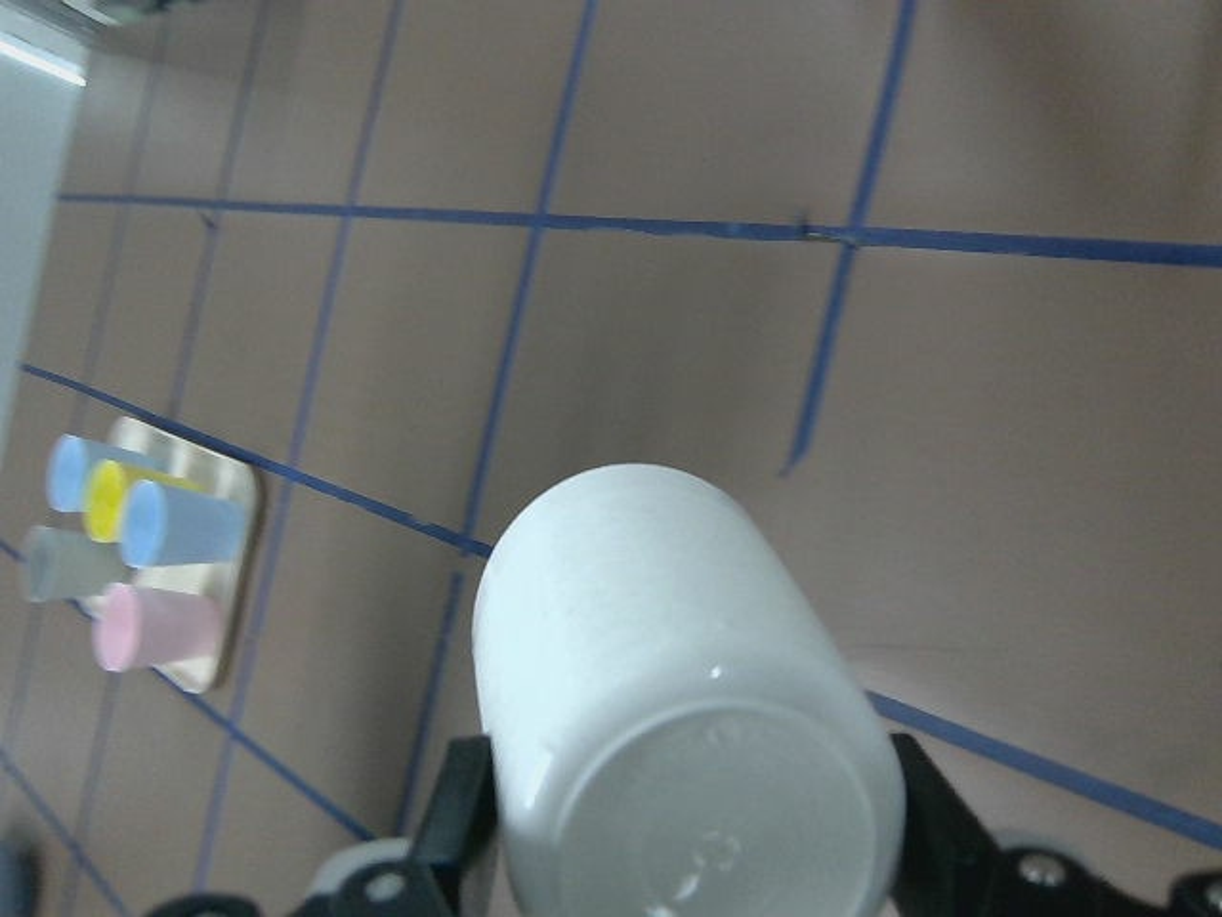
Should a rope on the yellow cup at <111, 478> be pulled rightwards to centre it in the frame?
Yes

Tearing strips off a print of this image starting at its bottom, which of the yellow cup at <111, 478> or the pink cup at <146, 625> is torn away first?
The pink cup

Which direction of camera yaw, right or left, would bring the yellow cup at <111, 478> closer to the middle of the image?
Left

